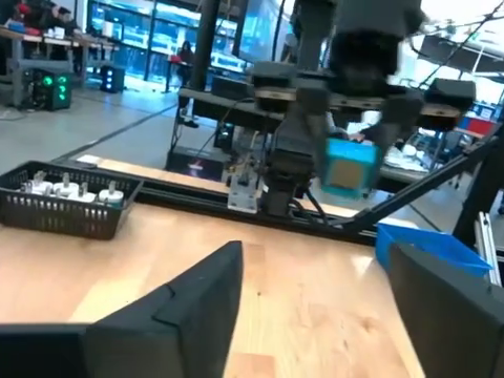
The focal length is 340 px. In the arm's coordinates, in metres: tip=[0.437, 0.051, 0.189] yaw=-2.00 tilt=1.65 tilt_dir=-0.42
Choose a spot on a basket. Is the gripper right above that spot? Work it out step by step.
Basket: at (62, 202)
Going straight down, the gripper lands: below the image
Gap right in the image ≈ -0.248 m
Gap up in the image ≈ 0.278 m
Image right, in the arm's axes = (cos(yaw), sin(yaw)) = (cos(-2.00), sin(-2.00)) = (-0.416, -0.909)
Image up, in the arm's axes = (-sin(yaw), cos(yaw)) = (0.909, -0.416)
Move = gap right × image right + gap up × image up = -0.248 × (-0.416, -0.909) + 0.278 × (0.909, -0.416) = (0.356, 0.110) m
Target = tip + move = (0.437, 0.051) + (0.356, 0.110) = (0.793, 0.161) m
Distance to move = √(0.356² + 0.110²) = 0.373 m
Lined up (within 0.02 m)? 0.373 ≥ 0.02, so no
